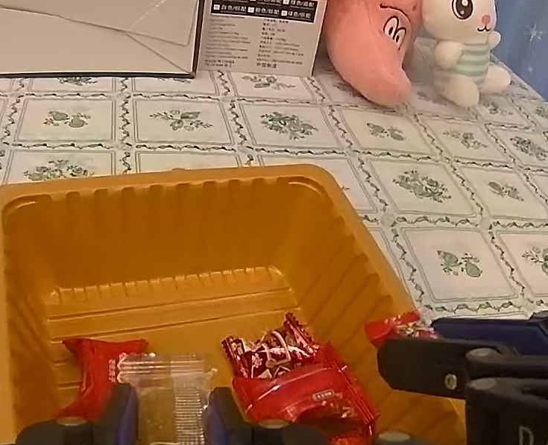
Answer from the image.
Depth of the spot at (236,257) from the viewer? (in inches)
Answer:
Roughly 14.4 inches.
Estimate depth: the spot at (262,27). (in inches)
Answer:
22.2 inches.
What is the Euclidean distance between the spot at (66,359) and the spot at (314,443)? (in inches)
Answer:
Looks like 9.3 inches.
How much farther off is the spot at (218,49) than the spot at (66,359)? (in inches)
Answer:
The gap is 11.0 inches.
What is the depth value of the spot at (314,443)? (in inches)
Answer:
The camera is 3.7 inches from the spot at (314,443).
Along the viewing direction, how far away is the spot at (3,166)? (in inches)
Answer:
About 15.5 inches from the camera.
